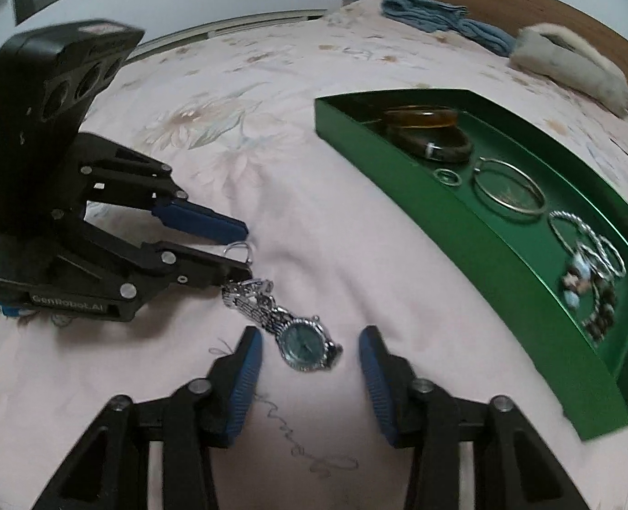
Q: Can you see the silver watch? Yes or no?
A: yes
